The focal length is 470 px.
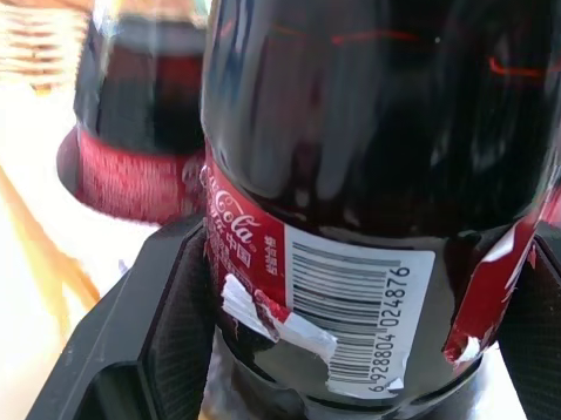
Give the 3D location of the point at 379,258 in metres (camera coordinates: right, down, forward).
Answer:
(0.012, 0.006, 0.056)

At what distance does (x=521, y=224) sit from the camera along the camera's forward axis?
5.9 cm

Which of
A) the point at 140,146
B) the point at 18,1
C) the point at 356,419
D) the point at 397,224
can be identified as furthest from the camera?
the point at 18,1

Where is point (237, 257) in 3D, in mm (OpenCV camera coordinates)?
(-6, 7, 66)

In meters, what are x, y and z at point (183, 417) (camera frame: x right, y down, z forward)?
(-0.014, 0.031, 0.072)

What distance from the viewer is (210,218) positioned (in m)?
0.073

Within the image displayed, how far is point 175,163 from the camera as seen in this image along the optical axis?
11.6 cm

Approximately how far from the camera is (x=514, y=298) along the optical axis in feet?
0.257

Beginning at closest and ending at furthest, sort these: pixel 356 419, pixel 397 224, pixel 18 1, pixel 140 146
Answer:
pixel 397 224 → pixel 356 419 → pixel 140 146 → pixel 18 1

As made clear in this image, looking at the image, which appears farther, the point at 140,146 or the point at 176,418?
the point at 140,146

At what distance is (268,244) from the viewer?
2.41 inches

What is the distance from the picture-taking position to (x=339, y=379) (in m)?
0.070

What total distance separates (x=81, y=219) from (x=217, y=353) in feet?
0.160

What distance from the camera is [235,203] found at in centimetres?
6.3

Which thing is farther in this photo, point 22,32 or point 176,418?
point 22,32

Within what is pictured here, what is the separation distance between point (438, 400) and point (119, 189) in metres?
0.088

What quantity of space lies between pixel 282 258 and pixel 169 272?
0.021m

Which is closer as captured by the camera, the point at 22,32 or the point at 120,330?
the point at 120,330

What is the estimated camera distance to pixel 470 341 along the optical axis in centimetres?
6.9

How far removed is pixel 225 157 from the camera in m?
0.061

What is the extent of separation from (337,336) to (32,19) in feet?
0.959
